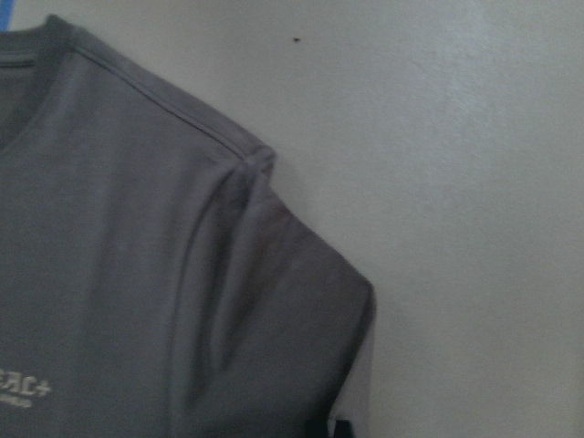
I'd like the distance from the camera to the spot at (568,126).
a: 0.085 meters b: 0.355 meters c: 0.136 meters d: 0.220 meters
d
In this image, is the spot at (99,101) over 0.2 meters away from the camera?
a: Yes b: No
a
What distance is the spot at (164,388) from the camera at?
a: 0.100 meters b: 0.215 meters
b
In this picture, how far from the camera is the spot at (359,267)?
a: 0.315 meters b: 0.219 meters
b
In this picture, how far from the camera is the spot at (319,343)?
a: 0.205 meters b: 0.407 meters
a
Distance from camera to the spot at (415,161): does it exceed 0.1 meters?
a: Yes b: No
a
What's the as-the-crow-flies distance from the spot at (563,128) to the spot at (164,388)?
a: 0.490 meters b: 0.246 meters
b
